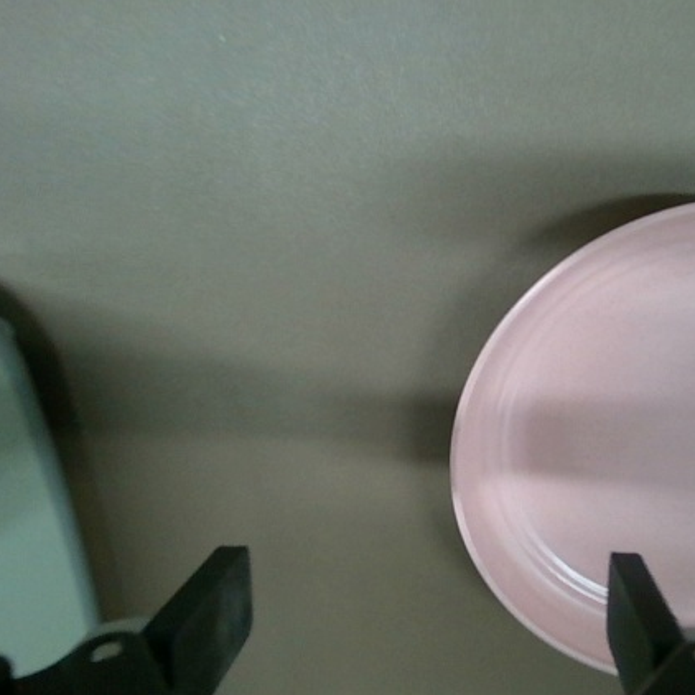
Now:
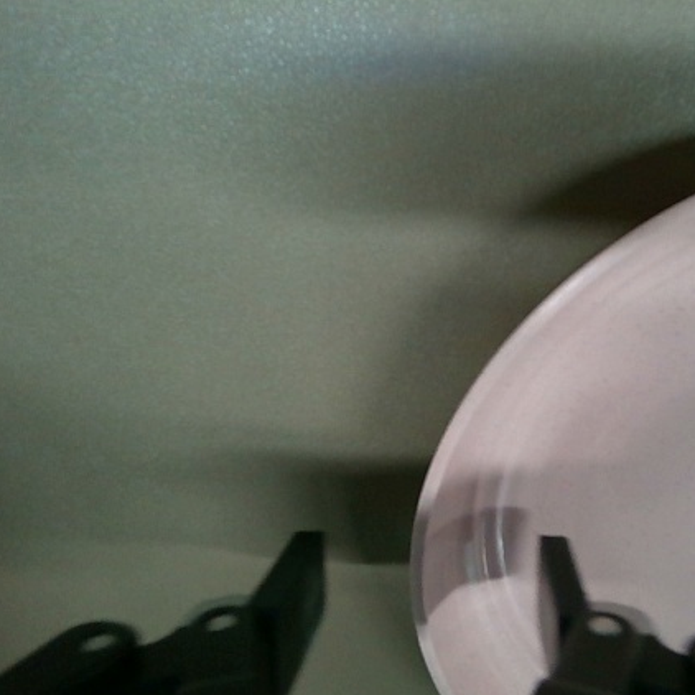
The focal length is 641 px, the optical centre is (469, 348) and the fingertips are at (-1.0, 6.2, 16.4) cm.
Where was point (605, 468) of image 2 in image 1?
[570, 404]
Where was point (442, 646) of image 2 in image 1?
[467, 514]
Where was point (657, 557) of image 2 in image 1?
[606, 464]
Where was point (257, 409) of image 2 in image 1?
[353, 365]
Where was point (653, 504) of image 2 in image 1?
[601, 427]
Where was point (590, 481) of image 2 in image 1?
[561, 412]
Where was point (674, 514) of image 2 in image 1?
[615, 434]
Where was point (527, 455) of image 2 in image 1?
[521, 395]
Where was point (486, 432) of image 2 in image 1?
[495, 375]
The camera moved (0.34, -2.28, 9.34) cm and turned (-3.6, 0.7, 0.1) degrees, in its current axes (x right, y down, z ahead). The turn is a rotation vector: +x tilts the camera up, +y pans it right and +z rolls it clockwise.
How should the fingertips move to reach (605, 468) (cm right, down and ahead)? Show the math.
In image 1: (570, 404)
Lens distortion: small
With the camera's turn undone = (570, 404) rotated by (3.6, -0.7, -0.1) degrees = (562, 363)
Shift in y = 363 - 468 = -105 px
Pixels from centre = 363 - 348 = 15 px
Depth = (focal length * move down - pixels from centre * move ahead) / shift = (641 * (-2.28) - 15 * 9.34) / (-105) = (-1461.48 - 140.1) / (-105) = -1601.58 / (-105) = 15.3 cm
Right of the camera = (x - centre x) * depth / focal length = (605 - 469) * 15.3 / 641 = 3.2 cm
Down from the camera = (y - centre y) * depth / focal length = (468 - 348) * 15.3 / 641 = 2.9 cm
Offset = (right, down, depth) - fingertips = (3.2, 2.9, 15.3) - (-1.0, 6.2, 16.4) = (4.2, -3.3, -1.1) cm
Between the fingers? no
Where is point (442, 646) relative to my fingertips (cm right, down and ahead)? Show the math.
In image 1: (467, 514)
Lens distortion: small
With the camera's turn undone = (467, 514) rotated by (3.6, -0.7, -0.1) degrees = (459, 472)
Shift in y = 472 - 646 = -174 px
Pixels from centre = 472 - 348 = 124 px
Depth = (focal length * move down - pixels from centre * move ahead) / shift = (641 * (-2.28) - 124 * 9.34) / (-174) = (-1461.48 - 1158.16) / (-174) = -2619.64 / (-174) = 15.1 cm
Right of the camera = (x - centre x) * depth / focal length = (442 - 469) * 15.1 / 641 = -0.6 cm
Down from the camera = (y - centre y) * depth / focal length = (646 - 348) * 15.1 / 641 = 7.0 cm
Offset = (right, down, depth) - fingertips = (-0.6, 7.0, 15.1) - (-1.0, 6.2, 16.4) = (0.4, 0.8, -1.3) cm
Between the fingers? yes
